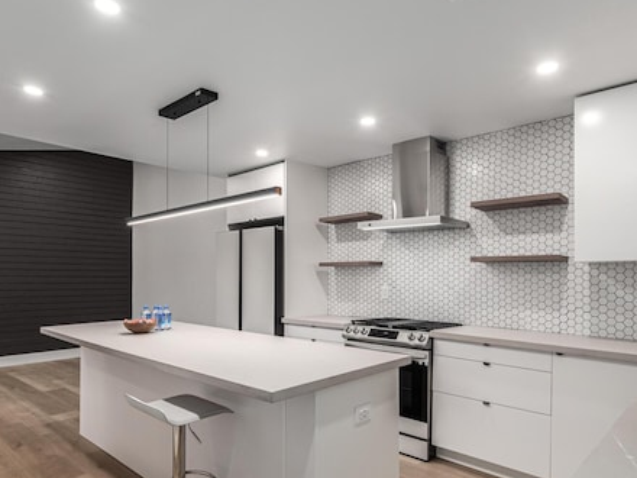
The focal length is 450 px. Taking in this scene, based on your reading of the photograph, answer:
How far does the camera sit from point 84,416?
353 cm

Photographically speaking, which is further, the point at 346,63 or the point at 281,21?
the point at 346,63

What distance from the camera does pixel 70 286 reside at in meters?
6.83

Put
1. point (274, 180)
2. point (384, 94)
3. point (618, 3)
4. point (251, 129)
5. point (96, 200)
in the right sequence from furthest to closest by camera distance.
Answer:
1. point (96, 200)
2. point (274, 180)
3. point (251, 129)
4. point (384, 94)
5. point (618, 3)

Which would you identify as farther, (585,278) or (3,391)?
(3,391)

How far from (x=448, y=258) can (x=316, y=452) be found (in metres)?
2.47

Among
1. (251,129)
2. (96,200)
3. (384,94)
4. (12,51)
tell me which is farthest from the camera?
(96,200)

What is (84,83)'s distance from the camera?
2.87 meters

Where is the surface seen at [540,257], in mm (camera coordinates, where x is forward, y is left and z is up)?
(3175, -1560, -132)

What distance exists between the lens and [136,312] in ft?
24.4

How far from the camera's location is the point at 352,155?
451 centimetres

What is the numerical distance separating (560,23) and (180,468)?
2.73 metres

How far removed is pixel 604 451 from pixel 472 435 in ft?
7.15

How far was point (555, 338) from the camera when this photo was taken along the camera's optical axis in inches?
118

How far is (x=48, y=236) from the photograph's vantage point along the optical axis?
671 cm

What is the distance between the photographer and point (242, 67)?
2.67 m

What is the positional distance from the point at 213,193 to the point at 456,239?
4.30 meters

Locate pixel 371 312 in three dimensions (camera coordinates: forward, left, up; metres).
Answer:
(4.48, -0.53, -0.74)

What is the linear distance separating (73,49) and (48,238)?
5.16 m

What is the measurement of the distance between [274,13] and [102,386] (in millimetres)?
2853

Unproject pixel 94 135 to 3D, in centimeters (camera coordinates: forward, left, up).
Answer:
(395, 195, 90)

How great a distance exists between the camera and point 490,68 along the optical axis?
104 inches

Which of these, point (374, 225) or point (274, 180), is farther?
point (274, 180)
